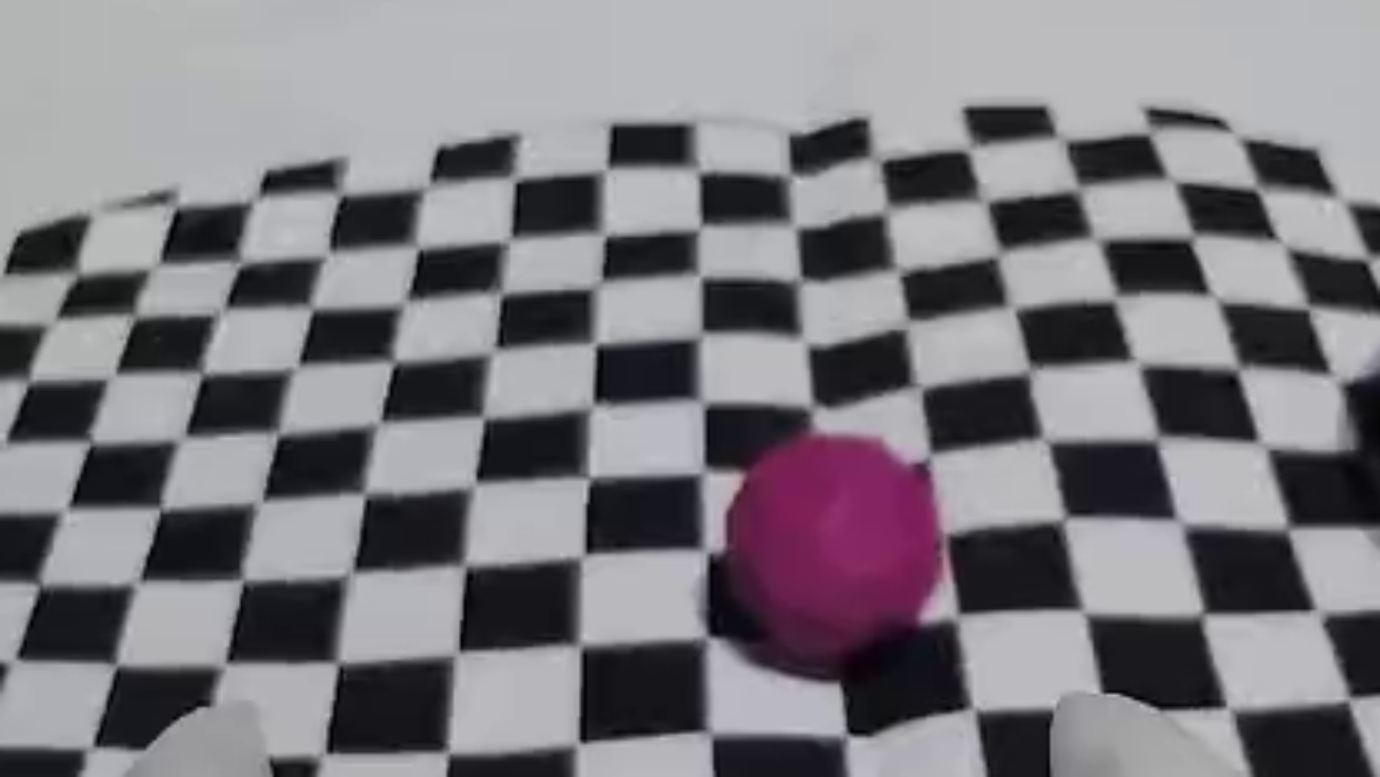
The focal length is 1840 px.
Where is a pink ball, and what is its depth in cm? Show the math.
Position in the image: (831, 545)
Opposite edges: (725, 551), (941, 551)
Size in pixels = 941 − 725 = 216 px
True size ≈ 3.2 cm
Depth = focal length × true size / size in pixels = 1840 × 3.2 / 216 = 27.3 cm
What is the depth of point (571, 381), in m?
0.338
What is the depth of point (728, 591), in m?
0.293
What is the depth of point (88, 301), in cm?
36.1
